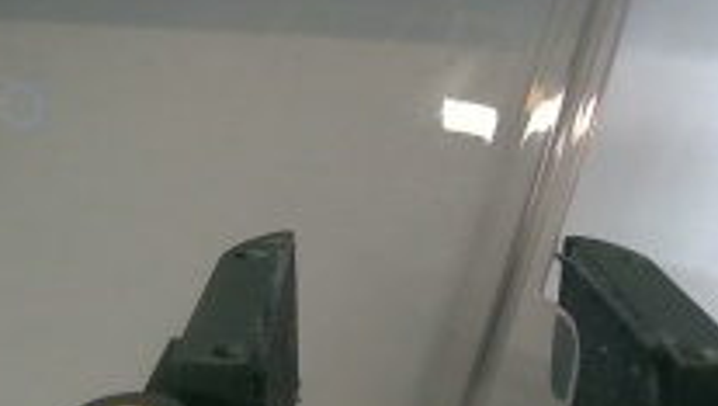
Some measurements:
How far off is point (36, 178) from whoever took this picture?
I'd estimate 7.9 in.
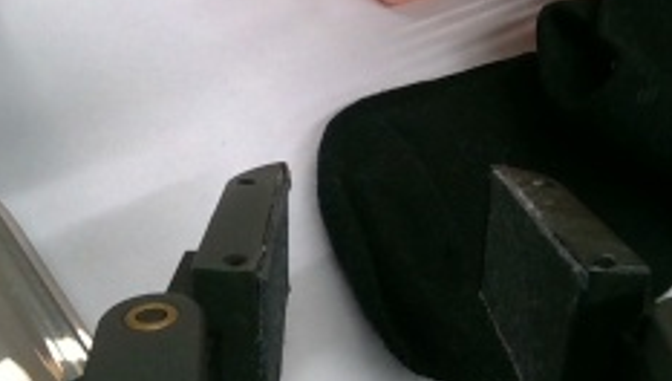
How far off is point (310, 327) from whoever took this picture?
I'd estimate 5.0 in.
